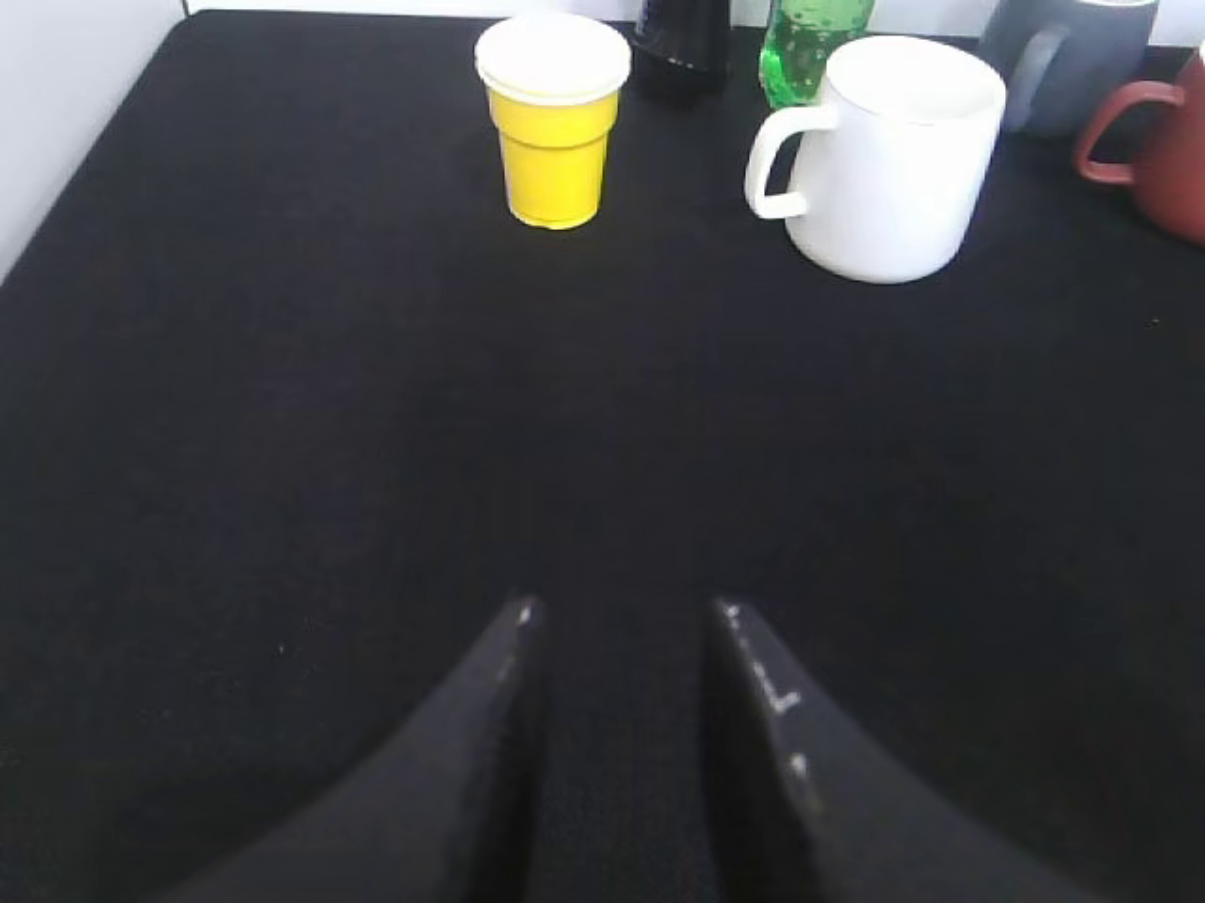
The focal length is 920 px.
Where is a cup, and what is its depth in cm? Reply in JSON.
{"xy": [876, 205], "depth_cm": 43.0}
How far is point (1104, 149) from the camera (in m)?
0.539
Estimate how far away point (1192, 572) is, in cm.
34.3
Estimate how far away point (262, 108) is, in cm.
53.5
